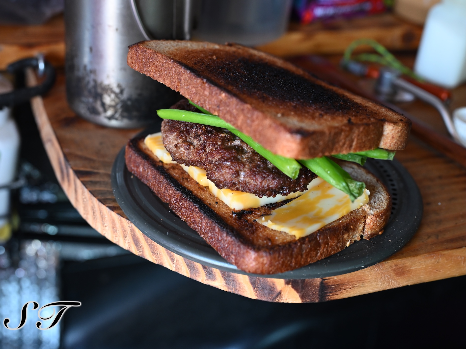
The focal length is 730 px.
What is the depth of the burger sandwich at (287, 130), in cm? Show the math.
Opposite edges: (125, 148), (404, 148)
Real span ~ 14.9 cm
Apparent span = 404 - 125 = 279 px
Distance = focal length * real span / apparent span = 730 * 14.9 / 279 = 39.0 cm
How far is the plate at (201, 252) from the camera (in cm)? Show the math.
Opposite edges: (115, 198), (423, 210)
Real span ~ 17.7 cm
Apparent span = sqrt((423 - 115)**2 + (210 - 198)**2) = 308 px
Distance = focal length * real span / apparent span = 730 * 17.7 / 308 = 42.0 cm
